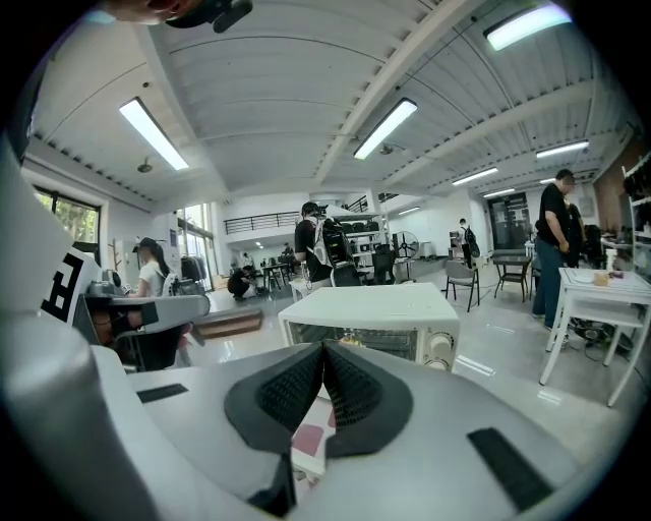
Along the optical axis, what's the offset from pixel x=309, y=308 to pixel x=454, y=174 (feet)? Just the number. 8.9
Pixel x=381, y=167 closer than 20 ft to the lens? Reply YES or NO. YES
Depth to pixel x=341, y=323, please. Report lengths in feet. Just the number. 1.0
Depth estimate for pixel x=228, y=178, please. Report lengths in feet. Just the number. 7.9
